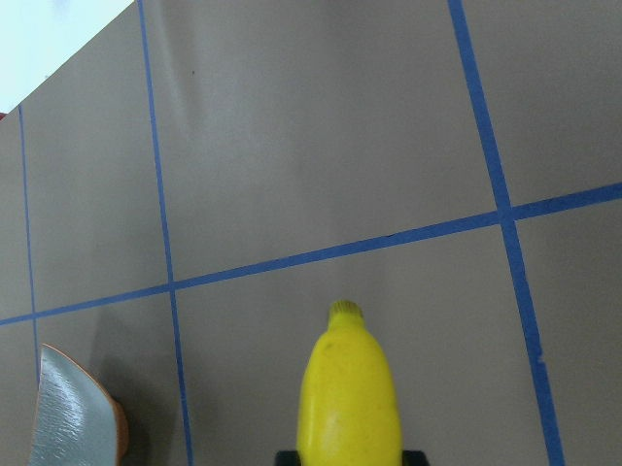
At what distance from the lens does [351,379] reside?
6.13 inches

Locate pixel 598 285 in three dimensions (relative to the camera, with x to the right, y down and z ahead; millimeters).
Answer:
(188, 36, 292)

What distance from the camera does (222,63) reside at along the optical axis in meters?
0.512

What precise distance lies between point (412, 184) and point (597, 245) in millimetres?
138

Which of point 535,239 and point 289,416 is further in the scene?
point 289,416

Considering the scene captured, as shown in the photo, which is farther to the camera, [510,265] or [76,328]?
[76,328]

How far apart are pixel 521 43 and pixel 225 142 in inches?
12.20

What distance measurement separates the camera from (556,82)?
0.309m

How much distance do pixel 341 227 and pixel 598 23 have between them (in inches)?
9.47

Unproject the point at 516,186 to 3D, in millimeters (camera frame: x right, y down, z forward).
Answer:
(148, -32, 323)

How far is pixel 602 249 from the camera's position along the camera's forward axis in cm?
29.2

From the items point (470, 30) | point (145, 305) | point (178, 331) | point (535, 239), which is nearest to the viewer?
point (535, 239)

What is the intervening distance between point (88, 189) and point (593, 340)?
0.670 metres

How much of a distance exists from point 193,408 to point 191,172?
0.923 feet

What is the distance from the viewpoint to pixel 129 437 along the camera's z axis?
0.606 metres

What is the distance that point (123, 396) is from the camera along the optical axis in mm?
618

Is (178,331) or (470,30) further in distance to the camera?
(178,331)

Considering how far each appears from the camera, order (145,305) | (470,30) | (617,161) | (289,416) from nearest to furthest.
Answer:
(617,161)
(470,30)
(289,416)
(145,305)

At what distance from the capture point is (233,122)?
1.635 feet

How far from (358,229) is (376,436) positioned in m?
0.265

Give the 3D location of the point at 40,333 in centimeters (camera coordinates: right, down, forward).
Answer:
(-47.1, 17.8, 77.7)

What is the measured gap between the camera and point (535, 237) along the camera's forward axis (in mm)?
315

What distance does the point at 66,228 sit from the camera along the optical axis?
0.728 meters
